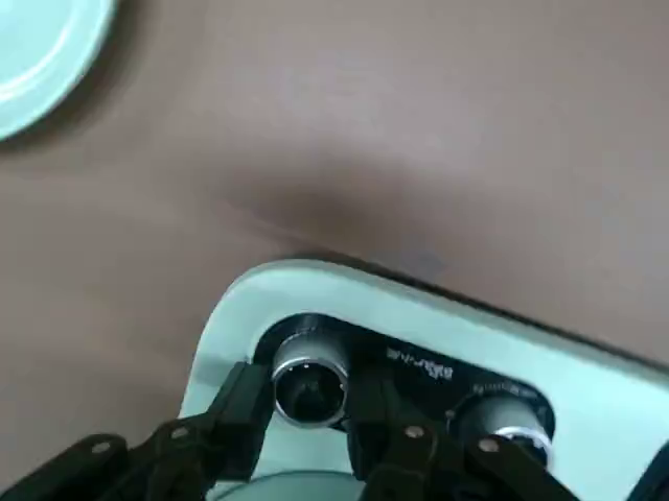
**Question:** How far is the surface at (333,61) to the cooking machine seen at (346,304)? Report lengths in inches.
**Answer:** Roughly 4.6 inches.

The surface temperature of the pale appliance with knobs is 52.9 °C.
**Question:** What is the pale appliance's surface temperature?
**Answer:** 52.9 °C

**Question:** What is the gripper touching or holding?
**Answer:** It seems to be at a round knob.

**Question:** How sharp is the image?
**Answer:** The image is somewhat blurry, with soft details and hard-to-read lettering.

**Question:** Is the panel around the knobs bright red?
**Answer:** No, it's black.

